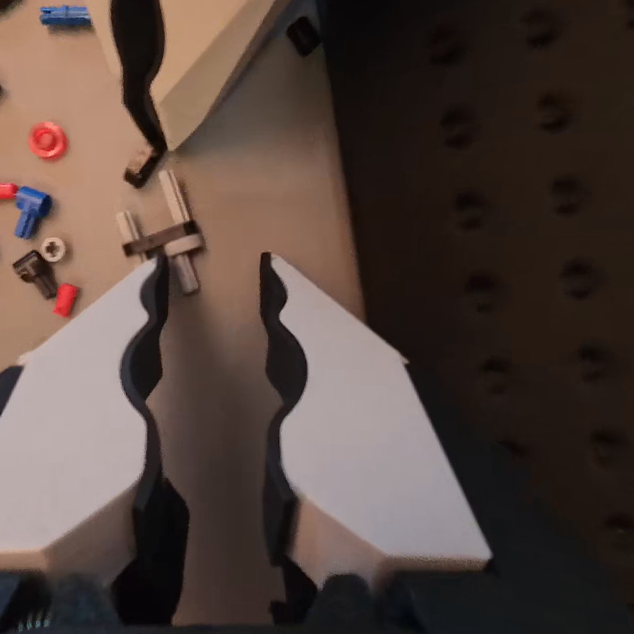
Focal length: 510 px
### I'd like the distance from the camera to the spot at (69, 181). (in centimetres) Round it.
15 cm

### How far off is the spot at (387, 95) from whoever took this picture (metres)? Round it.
0.14 m

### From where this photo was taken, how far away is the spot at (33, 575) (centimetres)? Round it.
6 cm

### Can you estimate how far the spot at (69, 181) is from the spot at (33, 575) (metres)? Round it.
0.12 m

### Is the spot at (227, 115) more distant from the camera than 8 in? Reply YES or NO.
NO

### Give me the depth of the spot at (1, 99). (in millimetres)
143 mm

